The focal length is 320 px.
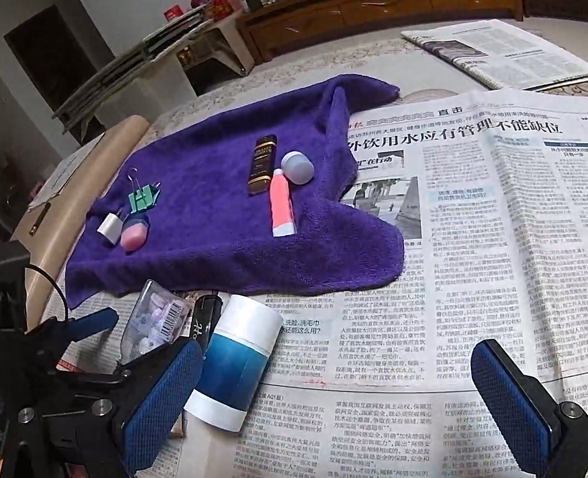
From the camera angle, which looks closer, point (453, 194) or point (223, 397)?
point (223, 397)

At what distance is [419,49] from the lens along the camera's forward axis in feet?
1.23

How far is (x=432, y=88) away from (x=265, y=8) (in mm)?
1924

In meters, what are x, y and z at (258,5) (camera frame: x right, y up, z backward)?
(-0.295, 1.546, -1.683)

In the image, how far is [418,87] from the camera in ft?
1.00

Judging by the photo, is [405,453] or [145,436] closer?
[145,436]

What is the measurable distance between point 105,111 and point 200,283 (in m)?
1.73

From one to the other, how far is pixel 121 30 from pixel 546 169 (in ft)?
10.79

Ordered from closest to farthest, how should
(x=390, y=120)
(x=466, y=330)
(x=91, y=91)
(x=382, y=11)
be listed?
1. (x=466, y=330)
2. (x=390, y=120)
3. (x=91, y=91)
4. (x=382, y=11)

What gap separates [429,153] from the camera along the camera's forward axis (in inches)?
9.22

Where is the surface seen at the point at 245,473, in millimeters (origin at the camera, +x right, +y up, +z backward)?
(-33, -133, -145)

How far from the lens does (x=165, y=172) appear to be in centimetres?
40.3

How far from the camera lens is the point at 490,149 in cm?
20.8

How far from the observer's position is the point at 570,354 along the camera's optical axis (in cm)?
10.7

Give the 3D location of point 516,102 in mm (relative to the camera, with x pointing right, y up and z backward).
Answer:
(205, 134, -225)

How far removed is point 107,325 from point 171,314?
9.8 centimetres

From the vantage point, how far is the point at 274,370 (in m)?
0.18

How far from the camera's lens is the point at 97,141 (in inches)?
24.15

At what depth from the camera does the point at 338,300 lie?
19.1 cm

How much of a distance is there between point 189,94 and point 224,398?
1834mm

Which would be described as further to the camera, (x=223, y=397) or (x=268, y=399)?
(x=268, y=399)

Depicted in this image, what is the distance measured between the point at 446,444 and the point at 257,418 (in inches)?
4.19

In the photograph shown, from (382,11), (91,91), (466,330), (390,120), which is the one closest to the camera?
(466,330)
